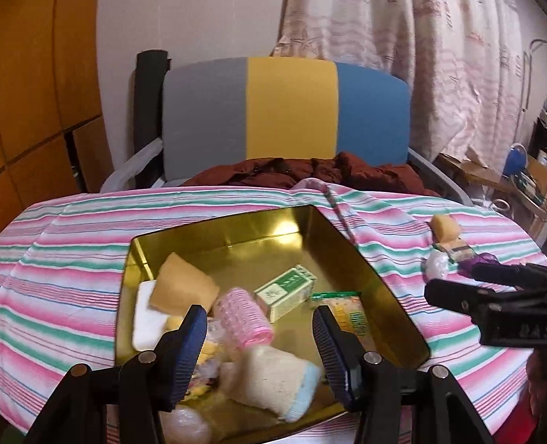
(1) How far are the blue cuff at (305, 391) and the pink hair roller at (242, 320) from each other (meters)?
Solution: 0.091 meters
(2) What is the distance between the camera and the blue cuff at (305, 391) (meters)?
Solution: 0.149 meters
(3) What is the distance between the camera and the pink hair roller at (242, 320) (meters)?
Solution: 0.214 meters
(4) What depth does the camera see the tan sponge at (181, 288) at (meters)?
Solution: 0.223 meters
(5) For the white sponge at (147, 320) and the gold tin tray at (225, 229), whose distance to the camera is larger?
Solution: The gold tin tray
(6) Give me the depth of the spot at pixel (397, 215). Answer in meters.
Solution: 0.454 meters
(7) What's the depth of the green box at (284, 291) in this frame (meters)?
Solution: 0.252 meters
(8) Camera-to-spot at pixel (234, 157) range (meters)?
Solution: 0.991 meters
